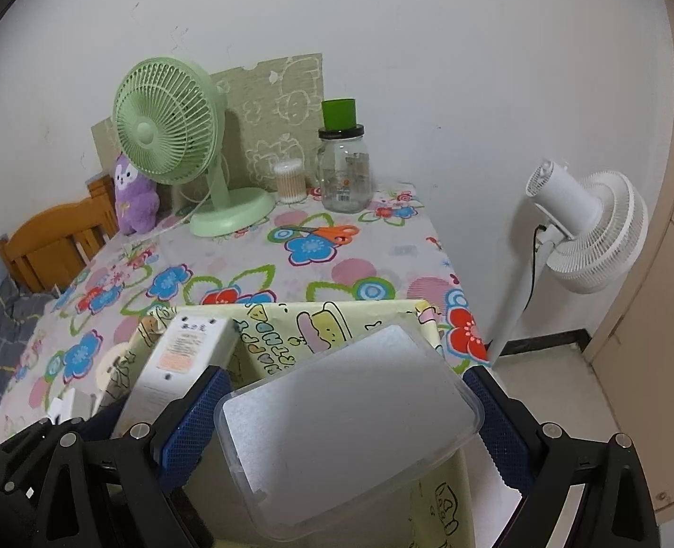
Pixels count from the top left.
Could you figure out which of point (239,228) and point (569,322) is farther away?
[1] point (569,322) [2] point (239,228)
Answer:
1
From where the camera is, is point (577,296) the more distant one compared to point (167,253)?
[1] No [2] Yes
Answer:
2
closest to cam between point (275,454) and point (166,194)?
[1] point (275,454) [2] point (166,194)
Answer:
1
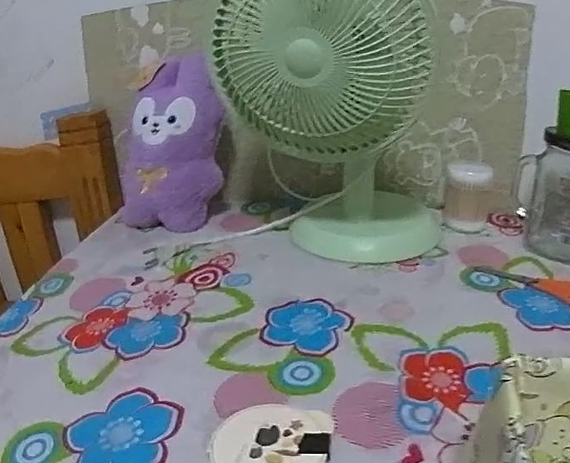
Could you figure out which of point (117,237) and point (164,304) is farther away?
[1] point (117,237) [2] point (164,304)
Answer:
1
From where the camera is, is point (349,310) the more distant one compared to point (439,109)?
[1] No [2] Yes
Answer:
1
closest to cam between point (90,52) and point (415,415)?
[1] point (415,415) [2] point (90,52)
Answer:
1
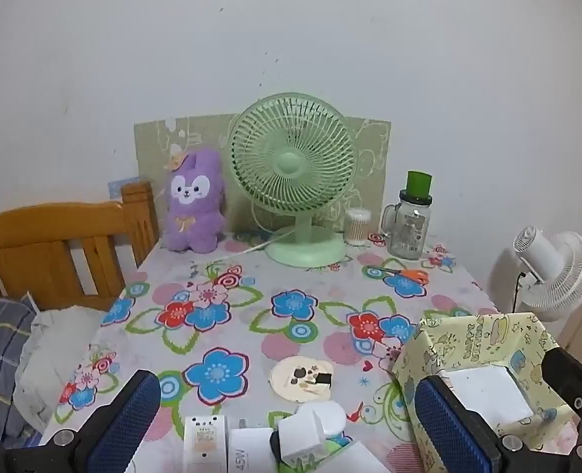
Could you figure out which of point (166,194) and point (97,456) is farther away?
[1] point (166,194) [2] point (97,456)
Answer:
1
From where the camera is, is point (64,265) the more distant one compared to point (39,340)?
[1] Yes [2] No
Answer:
1
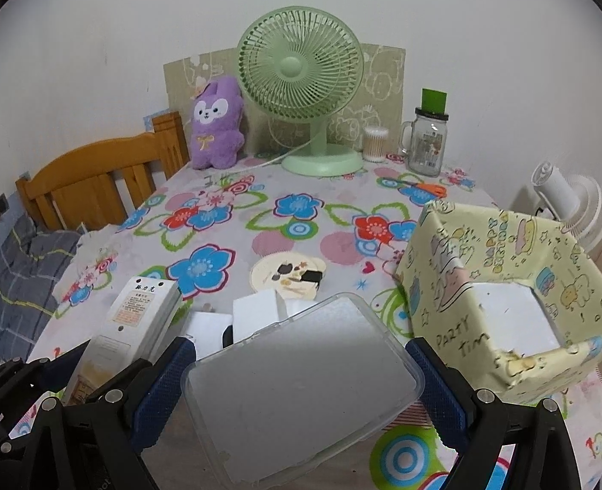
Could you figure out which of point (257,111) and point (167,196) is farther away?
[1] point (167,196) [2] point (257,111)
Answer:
2
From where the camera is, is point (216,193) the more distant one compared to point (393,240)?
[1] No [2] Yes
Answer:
2
